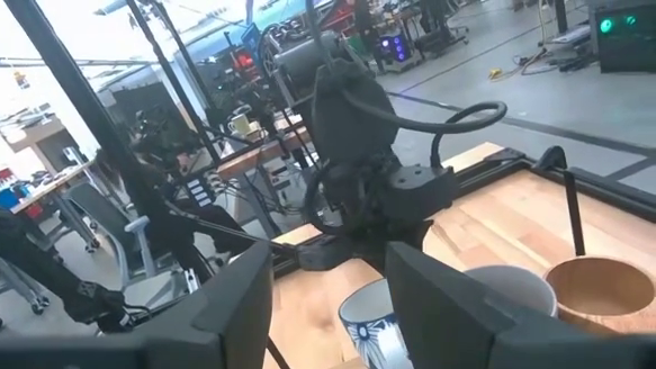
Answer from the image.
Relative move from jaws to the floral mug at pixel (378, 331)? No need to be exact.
Approximately 2 inches to the right, 6 inches down and 6 inches forward.
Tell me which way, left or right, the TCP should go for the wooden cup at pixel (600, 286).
Looks like right.
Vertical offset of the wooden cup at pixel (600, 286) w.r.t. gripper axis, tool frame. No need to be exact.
Around 6 inches down, I think.
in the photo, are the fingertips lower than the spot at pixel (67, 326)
No.
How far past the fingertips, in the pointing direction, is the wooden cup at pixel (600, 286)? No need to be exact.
9 inches ahead.
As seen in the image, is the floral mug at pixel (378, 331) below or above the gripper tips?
In the image, the floral mug at pixel (378, 331) is below the gripper tips.
